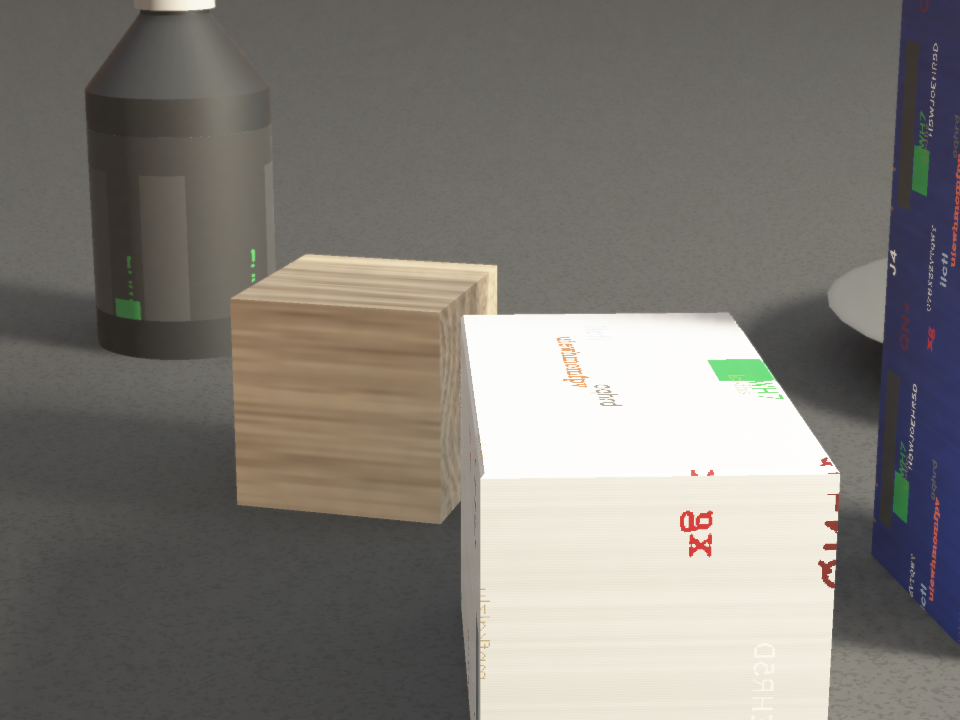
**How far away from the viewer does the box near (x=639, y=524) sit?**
364 millimeters.

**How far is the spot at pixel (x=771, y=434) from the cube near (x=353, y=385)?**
195 millimeters.

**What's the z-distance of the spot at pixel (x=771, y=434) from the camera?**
384 millimeters.

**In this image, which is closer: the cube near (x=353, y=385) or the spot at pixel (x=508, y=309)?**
The cube near (x=353, y=385).

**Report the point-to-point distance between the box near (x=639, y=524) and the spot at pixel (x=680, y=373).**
70 millimeters.

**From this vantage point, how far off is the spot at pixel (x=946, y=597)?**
480 millimeters.

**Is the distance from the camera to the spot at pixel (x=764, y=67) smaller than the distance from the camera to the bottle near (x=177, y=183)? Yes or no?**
No.

